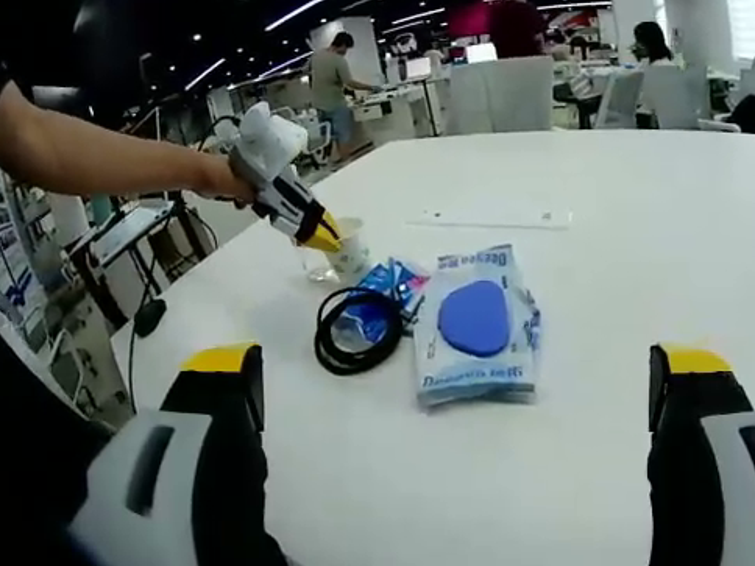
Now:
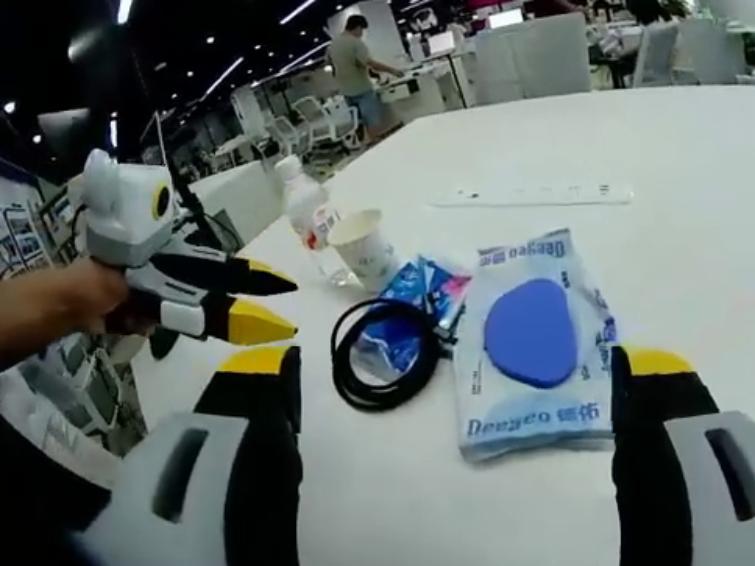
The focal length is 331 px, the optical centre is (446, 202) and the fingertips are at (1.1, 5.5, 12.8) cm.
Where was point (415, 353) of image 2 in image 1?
[383, 330]
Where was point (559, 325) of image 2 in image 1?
[497, 314]
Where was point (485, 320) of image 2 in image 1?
[440, 308]
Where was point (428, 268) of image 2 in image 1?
[396, 267]
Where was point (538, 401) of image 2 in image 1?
[478, 365]
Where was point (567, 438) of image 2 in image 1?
[499, 391]
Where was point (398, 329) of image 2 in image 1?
[371, 311]
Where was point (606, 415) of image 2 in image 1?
[527, 374]
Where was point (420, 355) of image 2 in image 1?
[387, 332]
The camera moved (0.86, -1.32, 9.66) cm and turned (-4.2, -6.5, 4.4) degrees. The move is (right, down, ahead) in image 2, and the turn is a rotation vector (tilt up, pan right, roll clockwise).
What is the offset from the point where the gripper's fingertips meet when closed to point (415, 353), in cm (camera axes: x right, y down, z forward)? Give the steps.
Same point in image 1: (383, 330)
Lens distortion: small
With the camera's turn undone = (383, 330) rotated by (4.2, 6.5, -4.4) degrees = (431, 304)
Parallax in y = 304 - 353 = -49 px
Pixels from centre = 304 - 202 = 102 px
Depth = (focal length * move down - pixels from centre * move ahead) / parallax = (331 * (-1.32) - 102 * 9.66) / (-49) = (-436.92 - 985.32) / (-49) = -1422.24 / (-49) = 29.0 cm
Right of the camera: about -2.9 cm
Down from the camera: about 14.3 cm
From the fingertips = (right, down, depth) - fingertips = (-2.9, 14.3, 29.0) - (1.1, 5.5, 12.8) = (-4.0, 8.8, 16.2) cm
Between the fingers? no
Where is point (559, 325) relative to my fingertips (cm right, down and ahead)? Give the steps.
Same point in image 1: (497, 314)
Lens distortion: too large to triangulate
Depth by eye: about 26.6 cm
Right of the camera: about 9.9 cm
Down from the camera: about 10.8 cm
From the fingertips = (right, down, depth) - fingertips = (9.9, 10.8, 26.6) - (1.1, 5.5, 12.8) = (8.8, 5.3, 13.8) cm
Between the fingers? no
